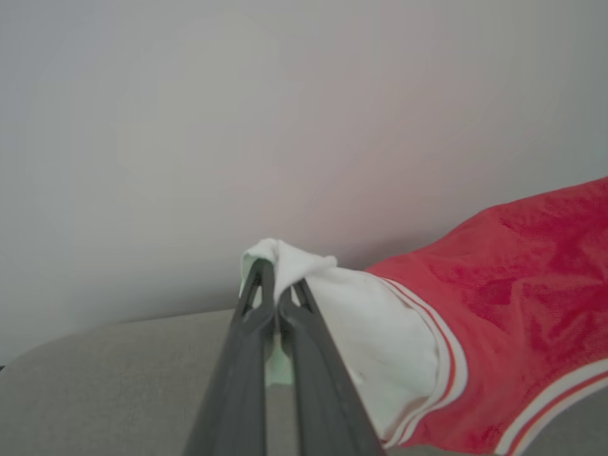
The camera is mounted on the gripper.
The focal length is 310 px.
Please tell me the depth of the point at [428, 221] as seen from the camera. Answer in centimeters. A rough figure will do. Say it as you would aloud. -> Forty-two centimetres
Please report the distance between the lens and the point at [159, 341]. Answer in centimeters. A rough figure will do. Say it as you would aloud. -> Thirty-three centimetres
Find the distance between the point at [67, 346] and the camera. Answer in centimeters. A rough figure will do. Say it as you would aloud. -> Thirty-three centimetres
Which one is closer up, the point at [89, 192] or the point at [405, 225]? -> The point at [89, 192]
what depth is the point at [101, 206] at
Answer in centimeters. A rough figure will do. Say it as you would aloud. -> Thirty-one centimetres
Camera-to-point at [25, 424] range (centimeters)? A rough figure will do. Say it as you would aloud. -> Twenty-seven centimetres
